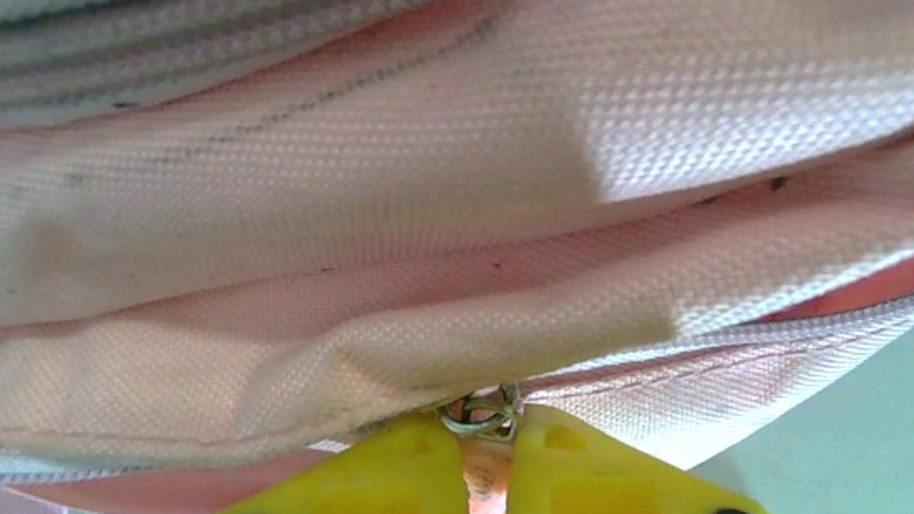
The camera sees the bag at (478, 188) at a depth of seven centimetres.
You point straight at the bag at (478, 188) after moving zero centimetres left and four centimetres up.
